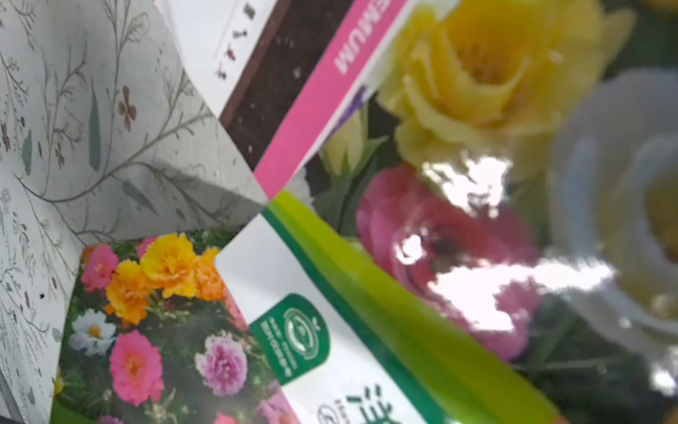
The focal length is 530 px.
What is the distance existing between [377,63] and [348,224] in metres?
0.03

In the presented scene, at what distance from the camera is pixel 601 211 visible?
0.08 meters

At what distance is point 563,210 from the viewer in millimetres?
79

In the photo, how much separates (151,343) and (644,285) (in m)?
0.11

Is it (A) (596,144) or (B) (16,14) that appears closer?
(A) (596,144)

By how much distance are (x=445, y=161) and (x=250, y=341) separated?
0.06 meters

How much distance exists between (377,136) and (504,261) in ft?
0.10

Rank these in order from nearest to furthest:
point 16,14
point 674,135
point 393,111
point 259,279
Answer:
point 674,135 → point 393,111 → point 259,279 → point 16,14

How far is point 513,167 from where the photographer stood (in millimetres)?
83

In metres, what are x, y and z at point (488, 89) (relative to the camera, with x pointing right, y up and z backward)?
(0.021, 0.017, -0.084)

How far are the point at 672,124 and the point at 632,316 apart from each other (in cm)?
2.3

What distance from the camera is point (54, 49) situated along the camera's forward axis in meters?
0.23

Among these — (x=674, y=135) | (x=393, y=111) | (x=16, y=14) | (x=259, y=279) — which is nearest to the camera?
(x=674, y=135)

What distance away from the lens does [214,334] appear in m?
0.13

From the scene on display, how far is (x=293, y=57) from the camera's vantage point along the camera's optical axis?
0.11 meters

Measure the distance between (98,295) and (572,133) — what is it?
0.12 metres

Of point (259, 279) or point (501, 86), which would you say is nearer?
point (501, 86)

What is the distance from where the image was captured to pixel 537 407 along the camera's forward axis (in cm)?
8.5

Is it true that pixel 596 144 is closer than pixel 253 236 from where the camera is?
Yes

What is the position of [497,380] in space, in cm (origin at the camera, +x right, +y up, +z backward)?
(2.5, -2.6, -8.9)

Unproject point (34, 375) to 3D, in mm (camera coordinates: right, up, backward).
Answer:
(-223, -111, -351)

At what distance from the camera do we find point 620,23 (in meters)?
0.07

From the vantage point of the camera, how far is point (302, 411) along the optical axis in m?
0.12
